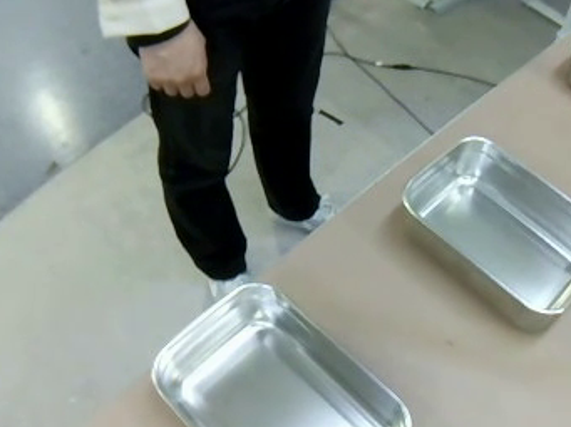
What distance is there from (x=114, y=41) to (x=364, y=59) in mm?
937

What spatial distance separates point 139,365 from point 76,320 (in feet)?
0.767

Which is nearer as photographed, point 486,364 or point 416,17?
point 486,364

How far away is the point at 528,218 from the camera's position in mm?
575

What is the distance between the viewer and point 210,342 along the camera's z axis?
0.489 metres

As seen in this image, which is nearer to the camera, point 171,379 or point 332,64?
point 171,379

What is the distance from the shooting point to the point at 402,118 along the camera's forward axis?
75.00 inches

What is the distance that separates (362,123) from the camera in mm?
1898

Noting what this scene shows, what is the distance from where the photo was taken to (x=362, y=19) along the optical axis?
220.0 cm

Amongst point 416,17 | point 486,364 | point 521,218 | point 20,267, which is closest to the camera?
point 486,364

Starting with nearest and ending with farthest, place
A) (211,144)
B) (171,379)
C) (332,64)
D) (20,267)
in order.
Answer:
(171,379)
(211,144)
(20,267)
(332,64)

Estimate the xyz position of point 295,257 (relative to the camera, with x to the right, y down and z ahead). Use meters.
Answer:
(0.009, 0.041, 0.569)

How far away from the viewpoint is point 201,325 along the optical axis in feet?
1.564

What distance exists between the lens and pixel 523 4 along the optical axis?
227.2 cm

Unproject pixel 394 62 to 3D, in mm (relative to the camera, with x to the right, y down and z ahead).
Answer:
(367, -531, 2055)

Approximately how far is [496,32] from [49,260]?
175.7 cm

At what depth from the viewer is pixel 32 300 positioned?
160.6cm

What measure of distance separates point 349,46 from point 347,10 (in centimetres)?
21.7

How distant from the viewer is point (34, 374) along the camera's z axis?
58.35 inches

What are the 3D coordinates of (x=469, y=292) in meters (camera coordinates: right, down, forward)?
(0.170, 0.071, 0.541)

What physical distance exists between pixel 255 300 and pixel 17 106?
1.883 m

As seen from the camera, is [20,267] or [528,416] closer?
[528,416]

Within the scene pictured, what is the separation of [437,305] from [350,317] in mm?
82
